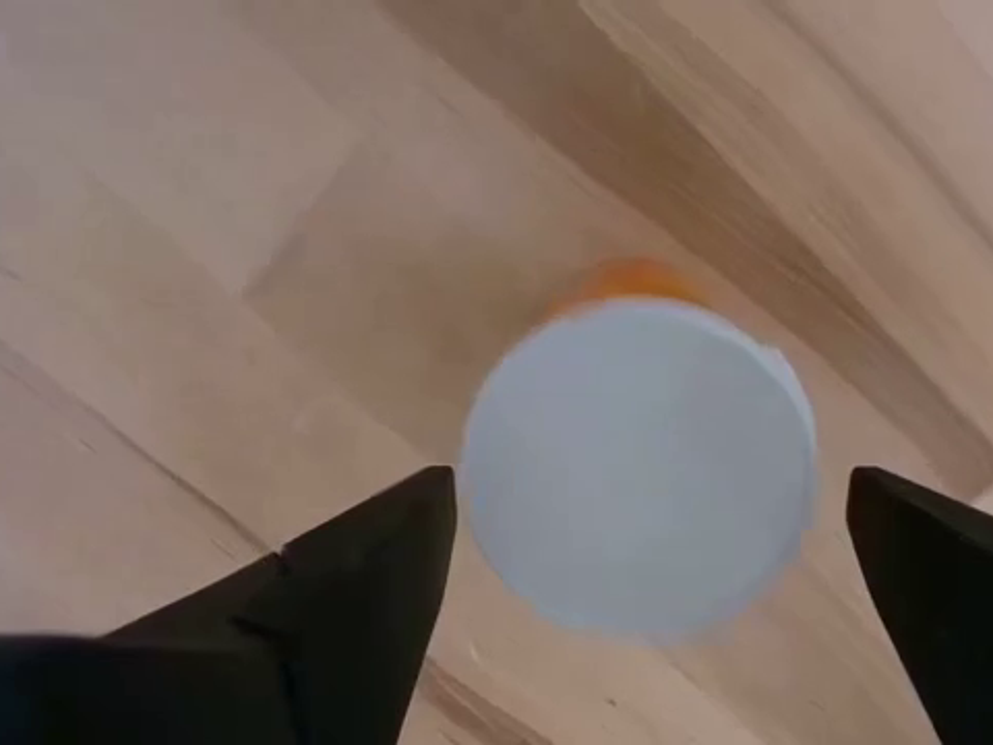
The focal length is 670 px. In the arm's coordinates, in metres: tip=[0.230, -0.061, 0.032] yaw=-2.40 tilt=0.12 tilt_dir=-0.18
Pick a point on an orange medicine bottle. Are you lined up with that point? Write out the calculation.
Orange medicine bottle: pixel (636, 466)
Where the gripper would land: (661, 489)
Error right in the picture ≈ -0.004 m
Error up in the picture ≈ 0.015 m
Picture right, in the arm's axes = (cos(yaw), sin(yaw)) = (cos(-2.40), sin(-2.40)) = (-0.737, -0.675)
Picture up, in the arm's axes = (-sin(yaw), cos(yaw)) = (0.675, -0.737)
Move = error right · picture right + error up · picture up = -0.004 · (-0.737, -0.675) + 0.015 · (0.675, -0.737) = (0.013, -0.008) m
Target = tip + move = (0.230, -0.061) + (0.013, -0.008) = (0.243, -0.069) m
Length of the move = √(0.013² + (-0.008)²) = 0.015 m
Lined up (within 0.02 m)? 0.015 < 0.02, so yes
